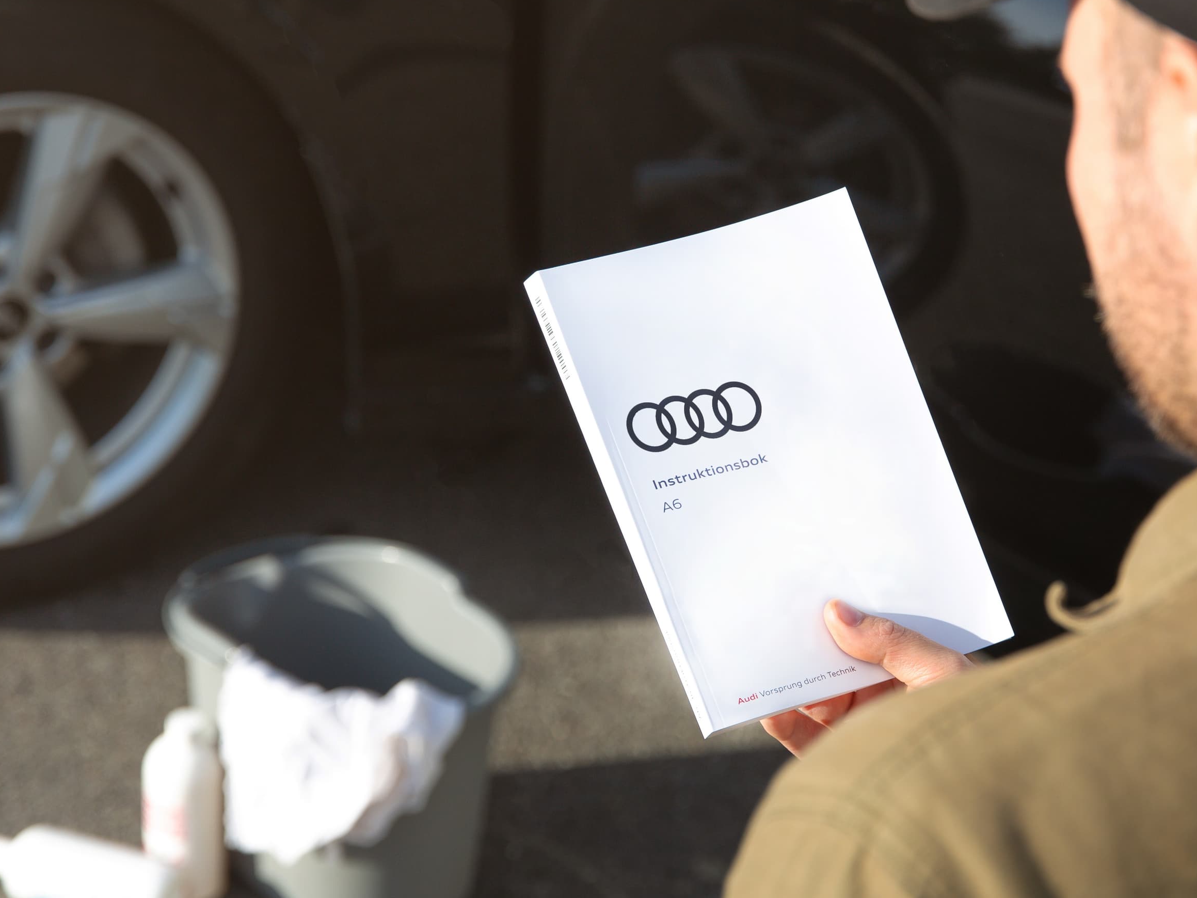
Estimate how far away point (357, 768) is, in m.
2.273
